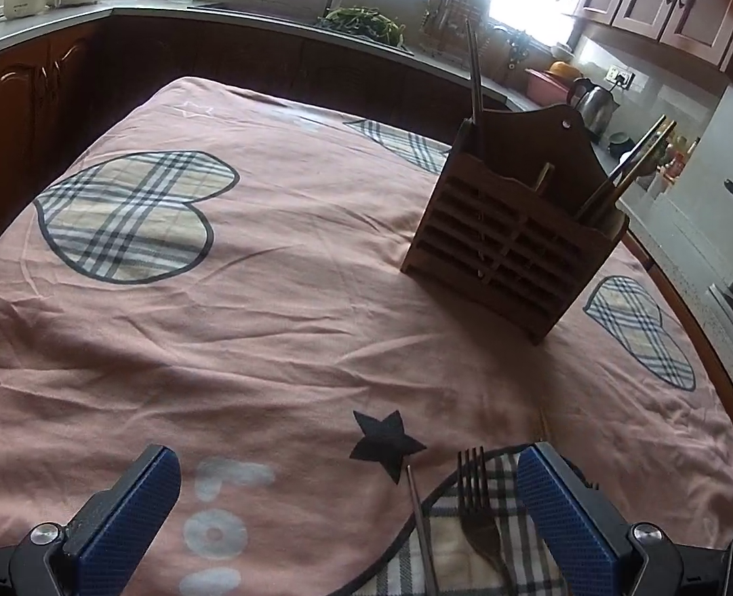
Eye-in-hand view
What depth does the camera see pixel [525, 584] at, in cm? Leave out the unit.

18.3

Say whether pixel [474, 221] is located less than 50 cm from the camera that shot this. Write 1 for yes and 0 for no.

1

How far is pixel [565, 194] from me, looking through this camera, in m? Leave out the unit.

0.328

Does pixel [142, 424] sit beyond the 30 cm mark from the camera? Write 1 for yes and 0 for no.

0

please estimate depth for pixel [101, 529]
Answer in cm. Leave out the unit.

6.4

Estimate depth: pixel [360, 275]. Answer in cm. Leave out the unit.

32.8

